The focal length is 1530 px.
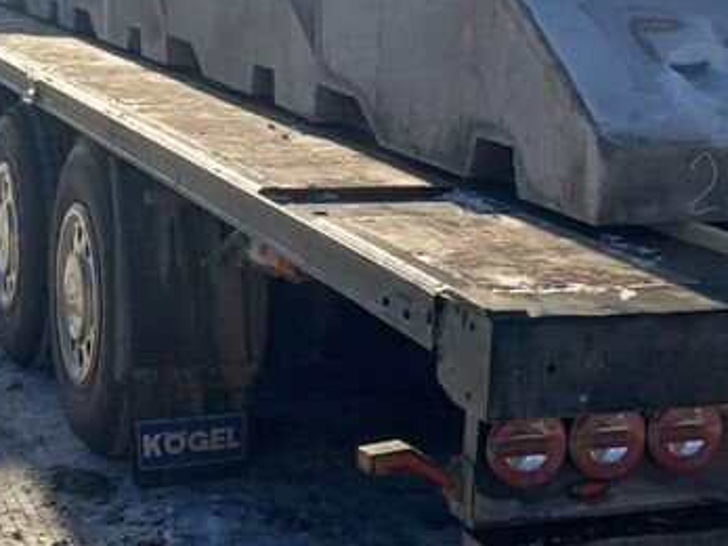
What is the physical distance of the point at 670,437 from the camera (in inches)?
111

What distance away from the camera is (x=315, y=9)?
15.0 ft

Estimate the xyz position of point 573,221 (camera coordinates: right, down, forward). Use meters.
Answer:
(0.46, -0.11, 3.30)

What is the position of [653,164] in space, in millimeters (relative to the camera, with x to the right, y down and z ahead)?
(602, -224, 3136)

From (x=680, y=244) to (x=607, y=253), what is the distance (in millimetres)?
194

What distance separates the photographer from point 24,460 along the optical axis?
565 centimetres

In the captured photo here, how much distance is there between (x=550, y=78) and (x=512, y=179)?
0.50m

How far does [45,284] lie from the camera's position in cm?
639

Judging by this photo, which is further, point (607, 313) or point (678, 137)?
point (678, 137)

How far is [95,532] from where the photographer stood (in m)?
4.99

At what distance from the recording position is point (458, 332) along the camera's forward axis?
102 inches

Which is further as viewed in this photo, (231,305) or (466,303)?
(231,305)

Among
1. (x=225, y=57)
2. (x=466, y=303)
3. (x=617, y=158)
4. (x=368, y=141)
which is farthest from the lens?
(x=225, y=57)

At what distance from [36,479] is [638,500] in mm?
3084

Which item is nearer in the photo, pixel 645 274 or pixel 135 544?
pixel 645 274

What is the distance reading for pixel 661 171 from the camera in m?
3.15

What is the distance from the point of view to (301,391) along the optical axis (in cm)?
571

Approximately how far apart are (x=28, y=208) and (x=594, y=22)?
349 cm

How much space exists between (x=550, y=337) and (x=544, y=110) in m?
0.91

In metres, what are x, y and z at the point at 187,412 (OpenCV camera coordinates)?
(-0.59, 0.47, 5.24)

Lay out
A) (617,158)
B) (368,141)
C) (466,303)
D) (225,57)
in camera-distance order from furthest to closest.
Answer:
(225,57)
(368,141)
(617,158)
(466,303)

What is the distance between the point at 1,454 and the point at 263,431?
3.09 ft

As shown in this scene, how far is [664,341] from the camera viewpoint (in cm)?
260
